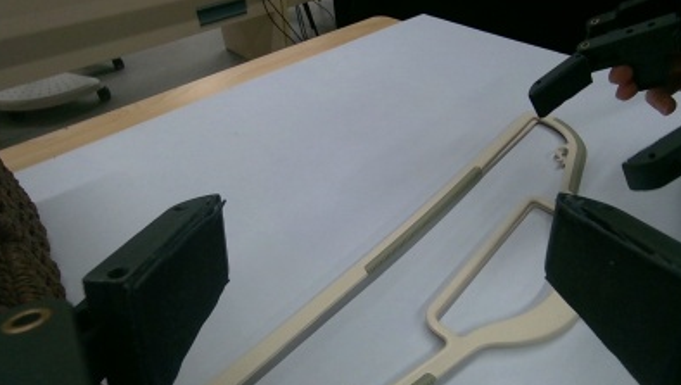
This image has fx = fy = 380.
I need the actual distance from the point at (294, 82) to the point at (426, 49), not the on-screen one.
208mm
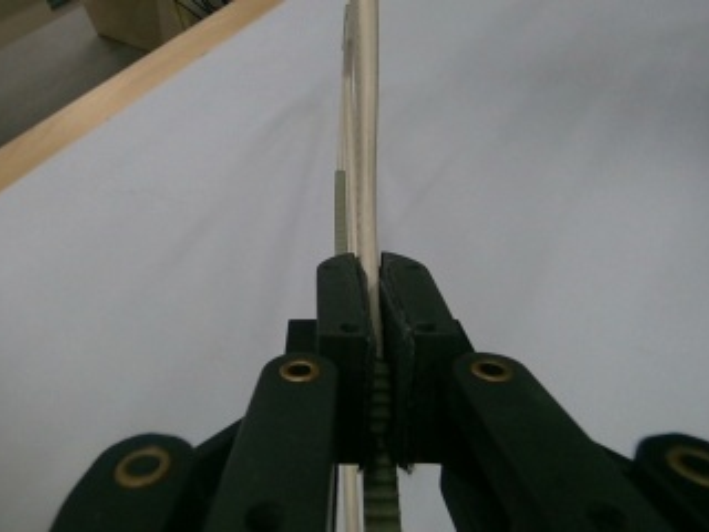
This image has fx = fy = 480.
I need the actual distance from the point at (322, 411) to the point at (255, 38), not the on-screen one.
487mm
